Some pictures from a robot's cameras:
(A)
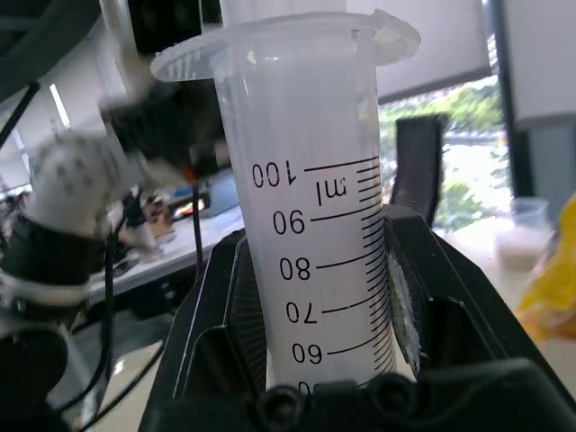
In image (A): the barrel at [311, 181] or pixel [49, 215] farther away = pixel [49, 215]
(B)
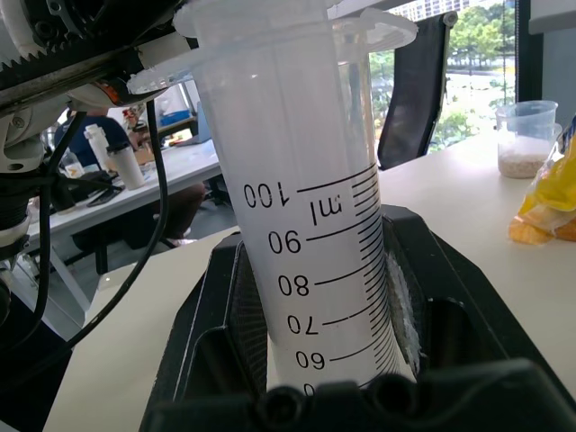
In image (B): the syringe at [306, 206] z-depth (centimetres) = 6.7
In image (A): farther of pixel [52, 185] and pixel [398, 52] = pixel [52, 185]
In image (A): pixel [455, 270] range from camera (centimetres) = 6.4
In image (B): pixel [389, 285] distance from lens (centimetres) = 8.2
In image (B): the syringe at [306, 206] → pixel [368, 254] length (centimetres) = 1.8
